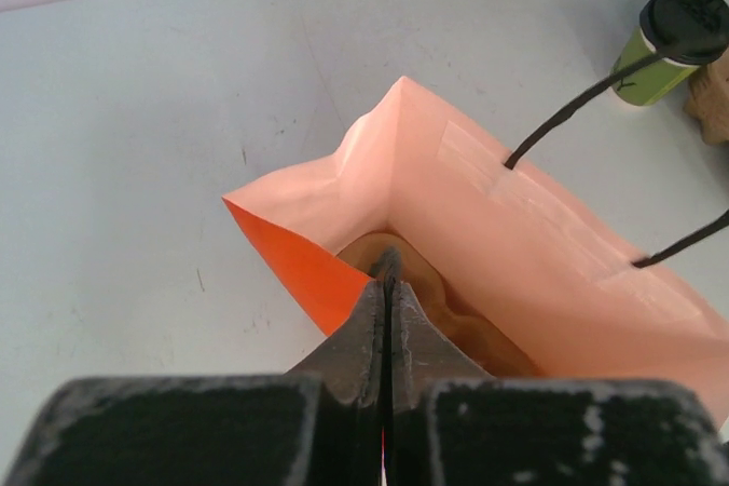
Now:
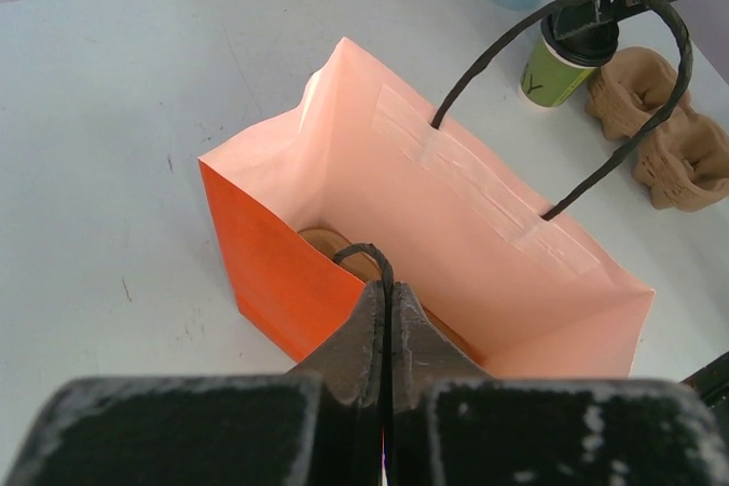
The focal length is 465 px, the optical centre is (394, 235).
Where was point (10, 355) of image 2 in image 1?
[98, 334]
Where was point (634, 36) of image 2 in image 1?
out of view
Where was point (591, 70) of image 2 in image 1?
[695, 69]
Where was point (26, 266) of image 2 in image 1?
[113, 251]
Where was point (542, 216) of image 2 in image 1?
[634, 263]
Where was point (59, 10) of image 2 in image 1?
[149, 0]
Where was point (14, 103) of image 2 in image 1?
[107, 93]
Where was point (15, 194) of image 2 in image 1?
[106, 182]
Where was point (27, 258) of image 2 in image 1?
[114, 244]
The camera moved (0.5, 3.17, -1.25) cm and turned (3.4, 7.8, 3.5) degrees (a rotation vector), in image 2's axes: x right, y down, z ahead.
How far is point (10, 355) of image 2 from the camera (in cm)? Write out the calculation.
Same point in image 1: (98, 334)
Lens distortion: small
Corrected for the turn = (98, 334) rotated by (-3.4, -7.8, -3.5) degrees = (2, 398)
Disparity in y = 398 − 355 = 43 px
Pixels from centre = 398 − 235 = 163 px
Depth = (focal length × move down − pixels from centre × move ahead) ÷ disparity = (465 × 3.17 − 163 × (-1.25)) ÷ 43 = (1474.05 − (-203.75)) ÷ 43 = 1677.8 ÷ 43 = 39.0 cm
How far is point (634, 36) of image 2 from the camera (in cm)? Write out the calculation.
Same point in image 1: out of view, so can't triangulate
Depth by eye ≈ 70.6 cm
